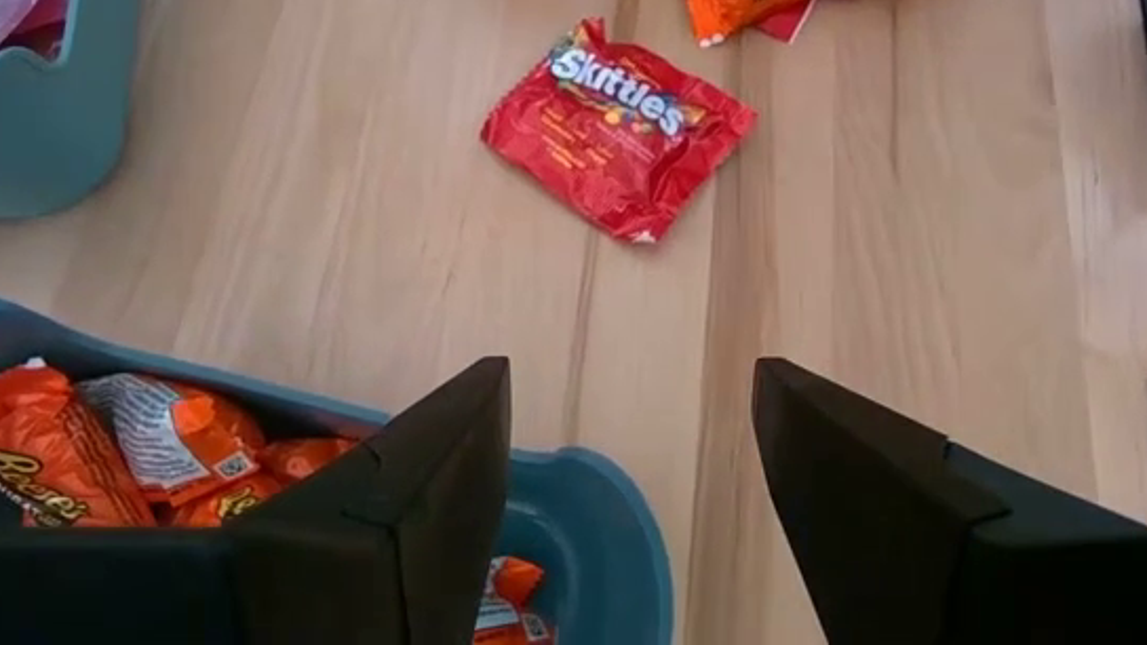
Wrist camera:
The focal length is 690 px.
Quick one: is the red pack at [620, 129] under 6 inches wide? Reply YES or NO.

YES

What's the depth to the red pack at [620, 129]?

Roughly 10.3 inches

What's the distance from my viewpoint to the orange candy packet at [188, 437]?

Roughly 7.1 inches

